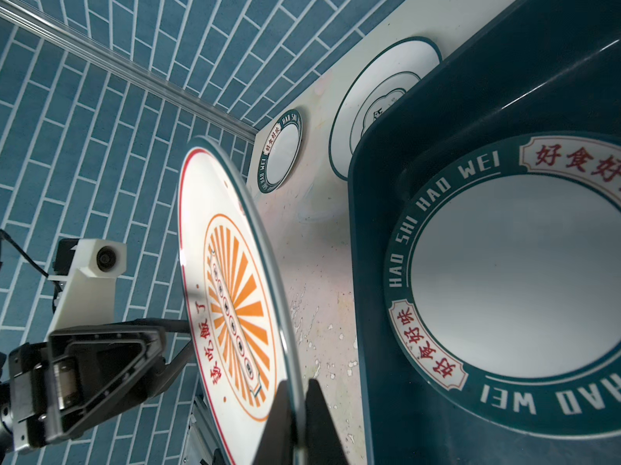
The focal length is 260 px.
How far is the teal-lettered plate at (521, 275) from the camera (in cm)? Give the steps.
Real size: about 17.6 cm
Opposite edges: (522, 135), (522, 431)
Size in pixels = 431 - 135 = 296 px
Depth = focal length * real size / size in pixels = 260 * 17.6 / 296 = 15.5 cm
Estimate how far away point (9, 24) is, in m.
0.549
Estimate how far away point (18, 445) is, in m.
0.147
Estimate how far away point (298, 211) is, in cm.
49.7
